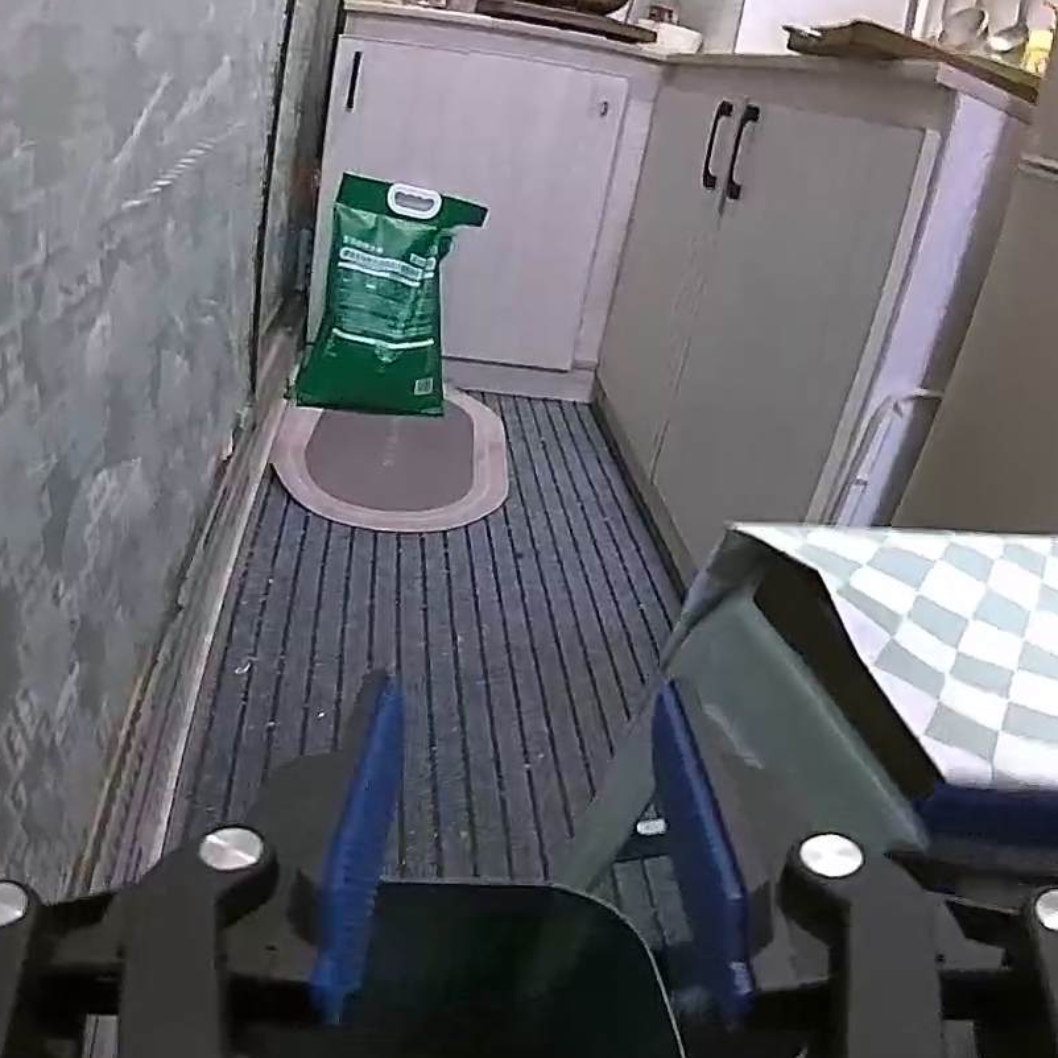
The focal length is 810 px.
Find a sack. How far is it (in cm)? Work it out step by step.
Position in the image: (375, 354)
Edge pixels: (366, 411), (413, 186)
Apparent size = √((413 - 366)² + (411 - 186)²) = 230 px
Real size ≈ 42.0 cm
Distance = focal length × real size / apparent size = 810 × 42.0 / 230 = 147.9 cm
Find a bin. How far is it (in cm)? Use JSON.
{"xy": [515, 991], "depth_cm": 40.0}
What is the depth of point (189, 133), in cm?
56.3
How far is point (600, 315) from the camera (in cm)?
157.7
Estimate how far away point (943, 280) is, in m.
0.662
